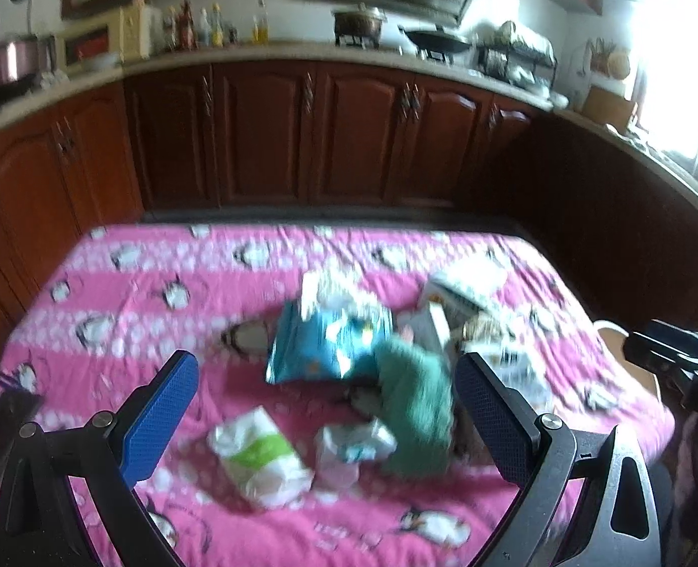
Query: the depth at the spot at pixel x=399, y=409?
Result: approx. 0.227 m
Query: the depth at the spot at pixel x=406, y=408?
Result: approx. 0.224 m
Query: the depth at the spot at pixel x=358, y=408?
Result: approx. 0.269 m
